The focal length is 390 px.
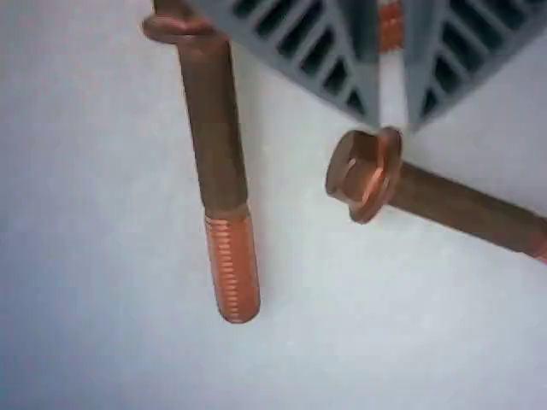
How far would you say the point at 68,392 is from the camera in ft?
0.506

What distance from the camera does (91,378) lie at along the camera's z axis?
0.511 ft

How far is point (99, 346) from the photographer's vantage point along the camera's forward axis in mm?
160

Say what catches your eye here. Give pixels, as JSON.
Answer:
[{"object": "paper", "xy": [86, 257]}]
